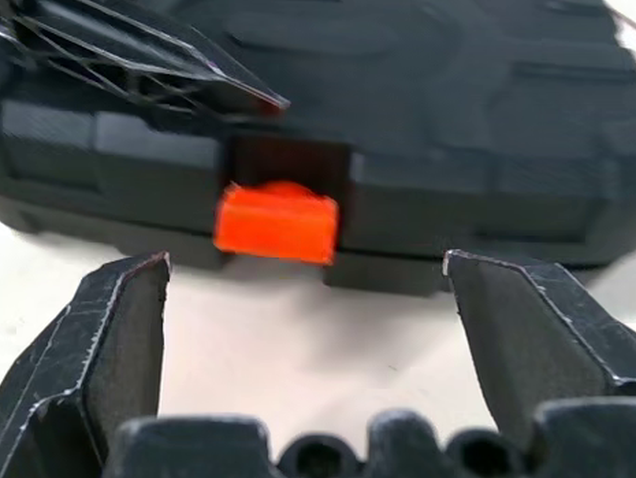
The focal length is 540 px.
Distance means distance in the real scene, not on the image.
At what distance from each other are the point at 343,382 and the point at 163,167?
9.2 cm

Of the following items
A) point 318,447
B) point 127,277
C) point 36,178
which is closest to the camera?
point 318,447

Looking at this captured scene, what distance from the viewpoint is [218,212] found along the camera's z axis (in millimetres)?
162

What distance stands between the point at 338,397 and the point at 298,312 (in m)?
0.034

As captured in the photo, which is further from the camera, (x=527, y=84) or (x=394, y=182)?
(x=527, y=84)

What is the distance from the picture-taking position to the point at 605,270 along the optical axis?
0.189 m

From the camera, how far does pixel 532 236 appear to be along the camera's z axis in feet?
0.547

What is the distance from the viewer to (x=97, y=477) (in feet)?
0.202

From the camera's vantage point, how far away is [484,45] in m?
0.195

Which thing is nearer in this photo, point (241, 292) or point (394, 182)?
point (394, 182)

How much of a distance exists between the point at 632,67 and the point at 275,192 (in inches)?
5.20

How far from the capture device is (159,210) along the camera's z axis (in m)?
0.165

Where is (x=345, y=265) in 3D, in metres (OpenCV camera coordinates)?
(0.008, 0.008, 0.178)

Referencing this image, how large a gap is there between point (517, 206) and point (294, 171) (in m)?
0.064

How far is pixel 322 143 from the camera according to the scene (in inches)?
6.04

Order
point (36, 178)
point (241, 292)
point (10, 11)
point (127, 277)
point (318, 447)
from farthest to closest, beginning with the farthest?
point (241, 292), point (36, 178), point (10, 11), point (127, 277), point (318, 447)

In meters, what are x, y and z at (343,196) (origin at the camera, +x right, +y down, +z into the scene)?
(0.007, -0.012, 0.158)

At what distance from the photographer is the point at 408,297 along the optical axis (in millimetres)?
204

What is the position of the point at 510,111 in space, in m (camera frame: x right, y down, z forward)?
(0.058, -0.039, 0.171)

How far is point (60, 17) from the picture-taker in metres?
0.137

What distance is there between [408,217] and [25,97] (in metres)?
0.117

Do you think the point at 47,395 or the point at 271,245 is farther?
the point at 271,245

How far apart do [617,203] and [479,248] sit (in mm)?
39
